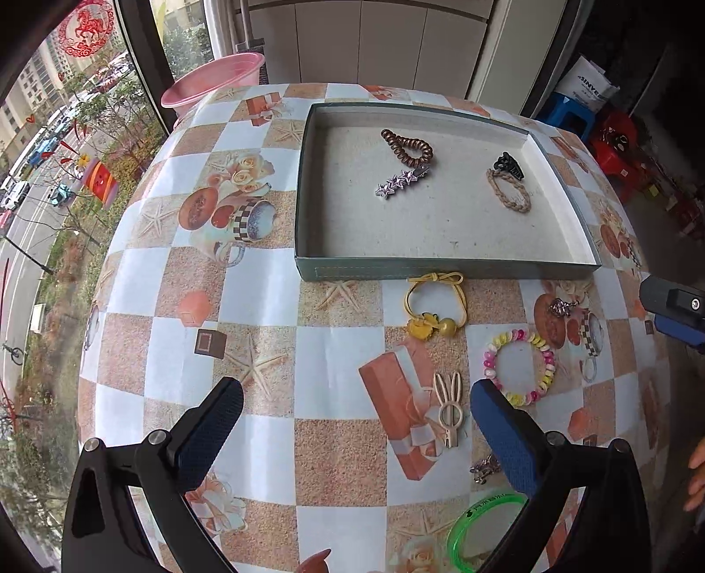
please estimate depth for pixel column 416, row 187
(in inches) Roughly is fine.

9 inches

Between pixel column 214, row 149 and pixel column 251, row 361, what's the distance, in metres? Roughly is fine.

0.25 metres

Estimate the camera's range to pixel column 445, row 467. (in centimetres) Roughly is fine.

16 centimetres

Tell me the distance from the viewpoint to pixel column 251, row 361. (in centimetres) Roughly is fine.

18 centimetres

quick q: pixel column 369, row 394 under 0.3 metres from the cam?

yes

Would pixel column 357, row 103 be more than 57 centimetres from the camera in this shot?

no

